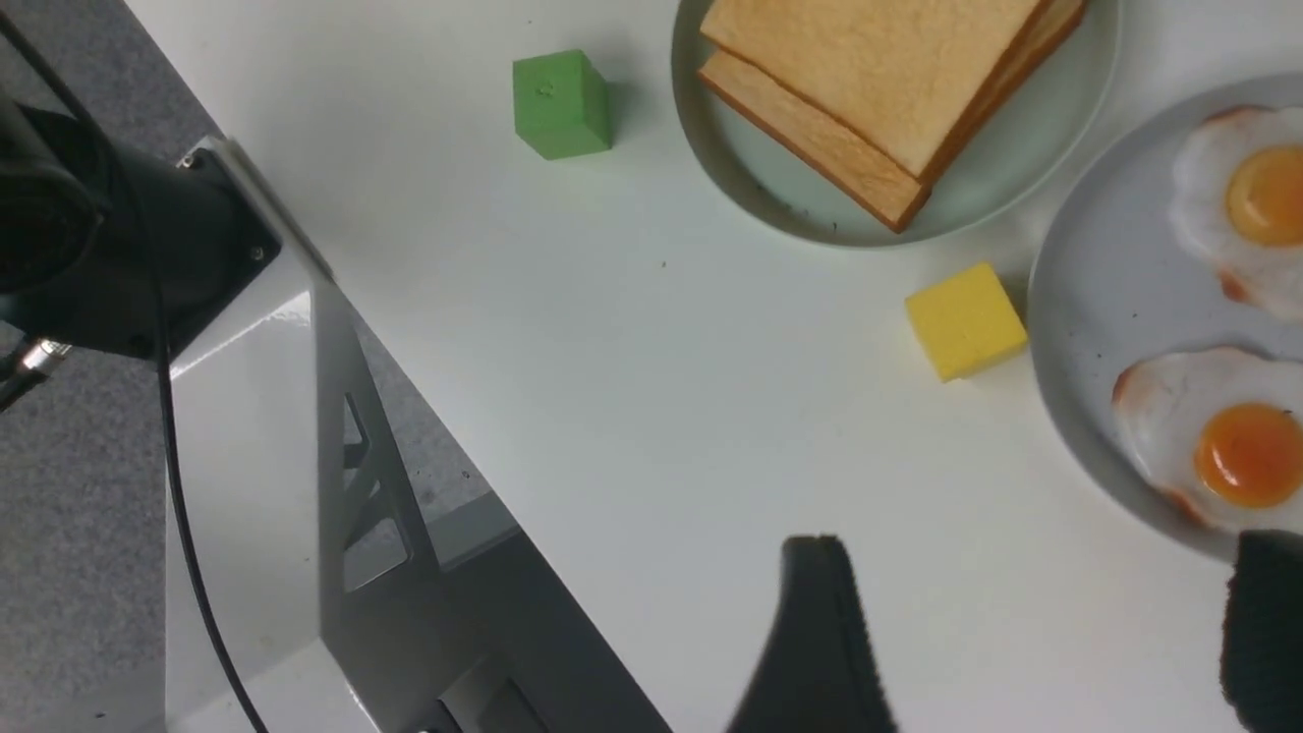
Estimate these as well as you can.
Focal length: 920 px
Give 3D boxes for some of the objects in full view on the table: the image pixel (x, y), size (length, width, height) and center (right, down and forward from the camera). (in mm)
1. green cube: [561, 110]; [38, 37, 36]; [-38, -120, 439] mm

